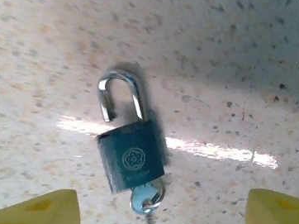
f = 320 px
how far in front of the tool tip is the padlock located at column 131, row 160, along the approach
4.0 cm
In 3D, how far are the fingertips from the key located at column 146, row 197?
5.5 cm
Does reaching the padlock located at column 131, row 160 mean moving the hand left or right?
left
